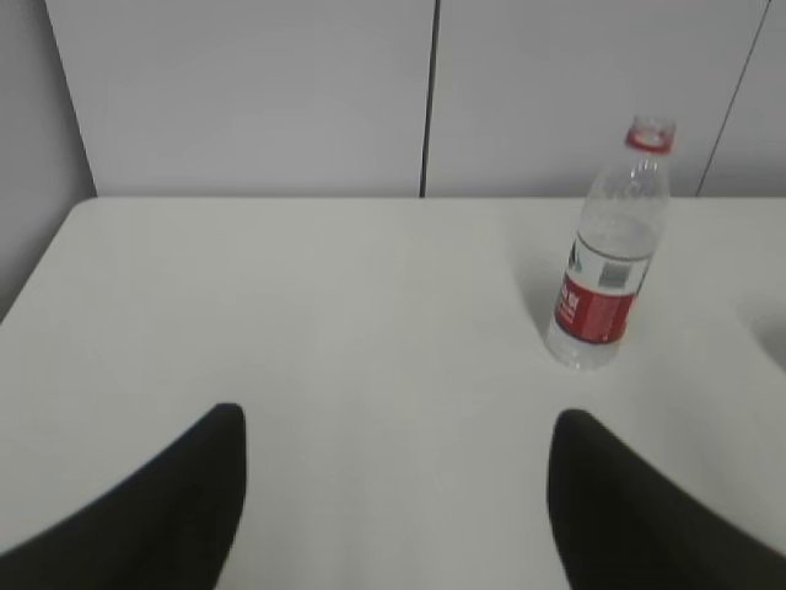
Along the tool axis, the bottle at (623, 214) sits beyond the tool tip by 0.341 m.
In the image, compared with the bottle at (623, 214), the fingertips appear lower.
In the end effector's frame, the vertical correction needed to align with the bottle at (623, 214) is 0.045 m down.
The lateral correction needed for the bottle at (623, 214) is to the right.
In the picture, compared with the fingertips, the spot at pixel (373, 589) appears lower.
